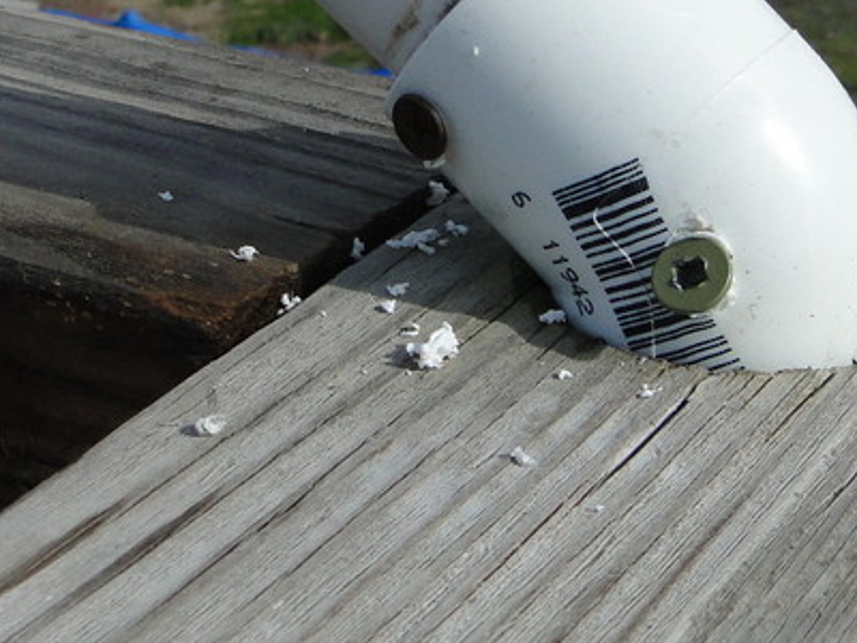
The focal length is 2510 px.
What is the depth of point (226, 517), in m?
0.30
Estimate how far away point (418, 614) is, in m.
0.30
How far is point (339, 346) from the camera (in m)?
0.31
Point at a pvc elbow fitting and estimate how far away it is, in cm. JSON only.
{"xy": [663, 144], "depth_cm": 30.8}
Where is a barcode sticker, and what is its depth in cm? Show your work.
Position in the image: (628, 262)
Opposite edges: (588, 178), (708, 369)
Size in the image = √((708 - 588)² + (369 - 178)²) = 226 px
Real size ≈ 2.8 cm
Depth = focal length · real size / size in the image = 2510 · 2.8 / 226 = 31.1 cm
